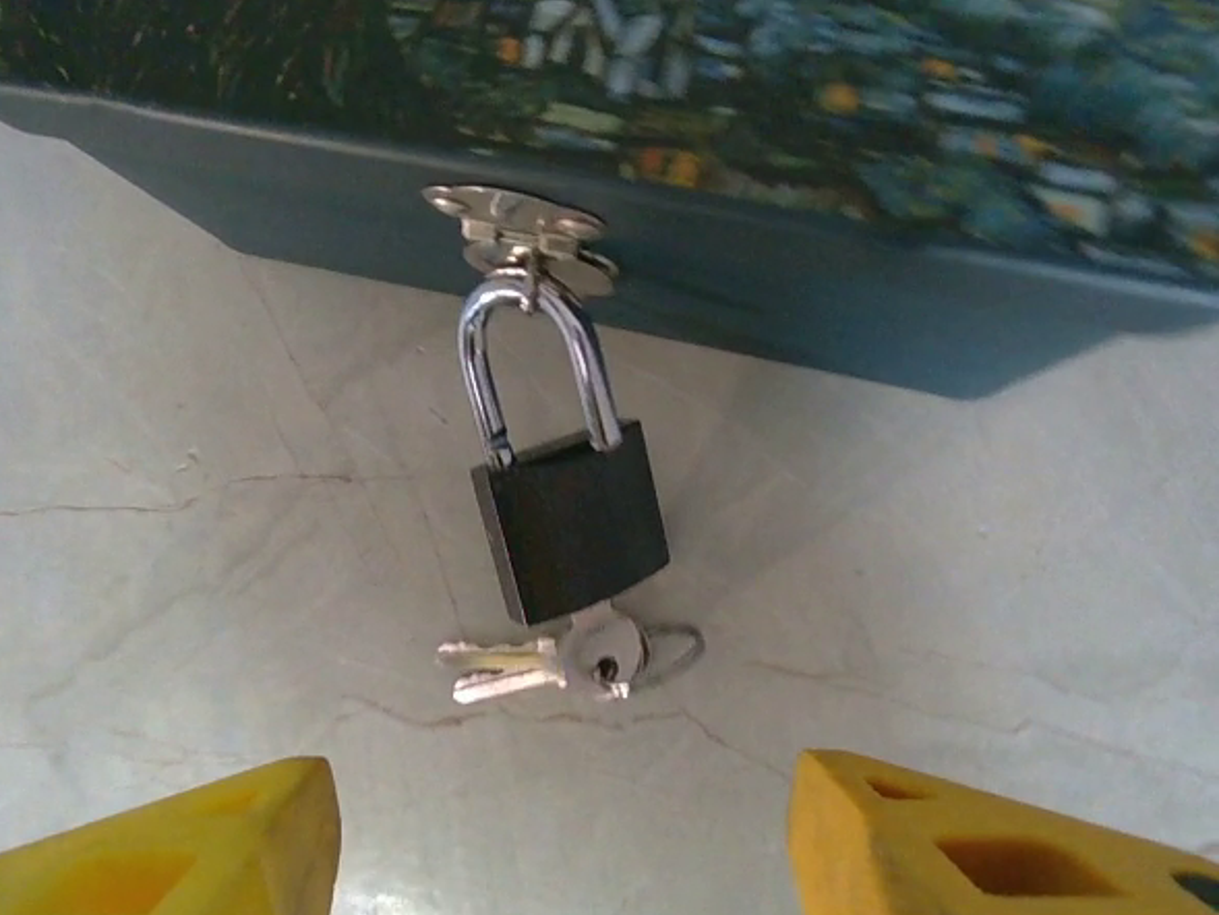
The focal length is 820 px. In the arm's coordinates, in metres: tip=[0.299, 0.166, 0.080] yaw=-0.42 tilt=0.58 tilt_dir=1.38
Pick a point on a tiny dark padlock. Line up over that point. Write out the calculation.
Tiny dark padlock: pixel (568, 506)
Where the gripper would land: (609, 708)
Offset right in the picture ≈ -0.004 m
Offset up in the picture ≈ 0.038 m
Picture right, in the arm's axes = (cos(yaw), sin(yaw)) = (cos(-0.42), sin(-0.42)) = (0.913, -0.408)
Picture up, in the arm's axes = (-sin(yaw), cos(yaw)) = (0.408, 0.913)
Move = offset right × picture right + offset up × picture up = -0.004 × (0.913, -0.408) + 0.038 × (0.408, 0.913) = (0.012, 0.036) m
Goal = tip + move = (0.299, 0.166) + (0.012, 0.036) = (0.311, 0.202) m
Length of the move = √(0.012² + 0.036²) = 0.038 m
Lined up already (within 0.02 m)? 0.038 ≥ 0.02, so no
